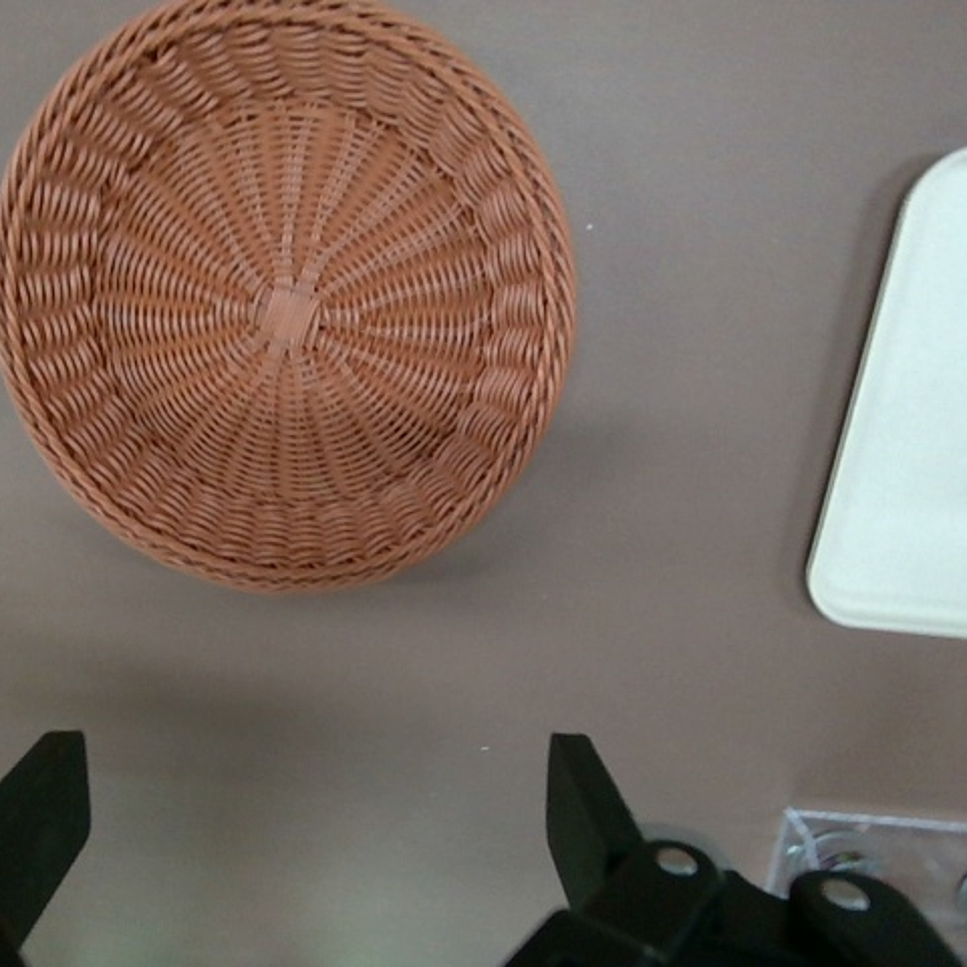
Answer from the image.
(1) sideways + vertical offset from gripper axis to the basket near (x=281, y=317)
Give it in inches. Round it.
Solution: left by 2, up by 4
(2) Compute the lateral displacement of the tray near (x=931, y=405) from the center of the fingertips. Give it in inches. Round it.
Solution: right by 13
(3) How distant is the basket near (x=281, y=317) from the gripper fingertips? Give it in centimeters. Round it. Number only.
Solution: 30
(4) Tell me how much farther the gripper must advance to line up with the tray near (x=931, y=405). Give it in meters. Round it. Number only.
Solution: 0.28
